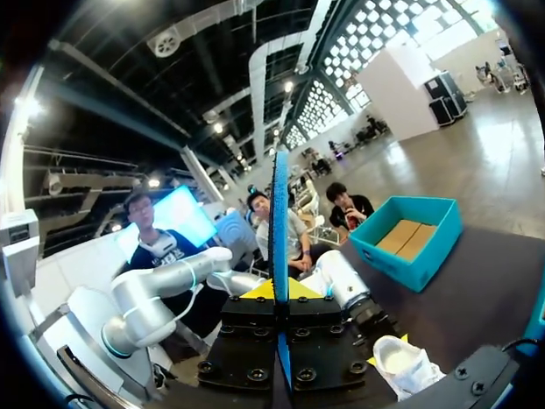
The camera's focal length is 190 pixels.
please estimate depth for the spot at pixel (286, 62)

approx. 5201 millimetres

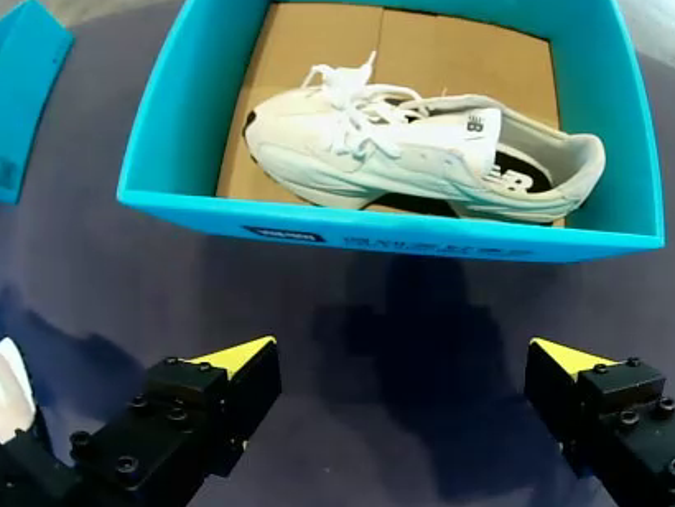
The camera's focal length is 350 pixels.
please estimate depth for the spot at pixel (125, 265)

approx. 342 millimetres

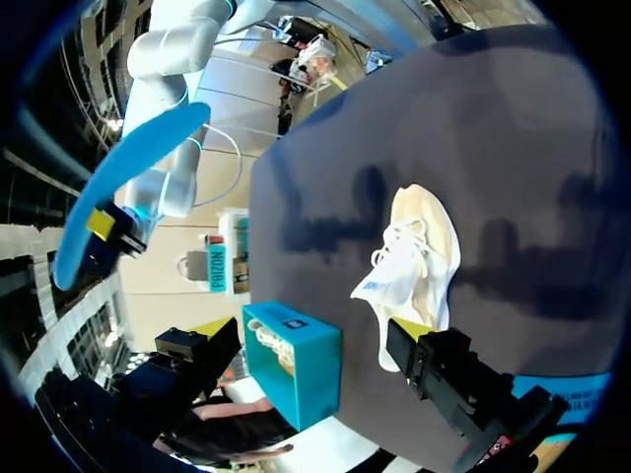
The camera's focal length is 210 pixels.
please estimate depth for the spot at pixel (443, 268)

approx. 251 millimetres

